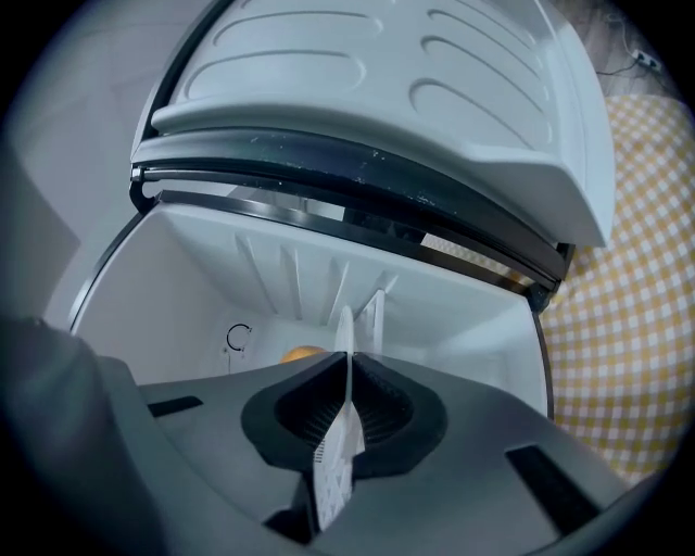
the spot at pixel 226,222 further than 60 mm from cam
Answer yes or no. Yes
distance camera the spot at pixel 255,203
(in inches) 4.4 in
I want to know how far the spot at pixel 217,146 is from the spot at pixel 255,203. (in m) 0.052 m
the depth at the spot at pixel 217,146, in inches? 2.5 in
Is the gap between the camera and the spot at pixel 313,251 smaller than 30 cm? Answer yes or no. Yes
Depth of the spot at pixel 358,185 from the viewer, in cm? 7.8 cm
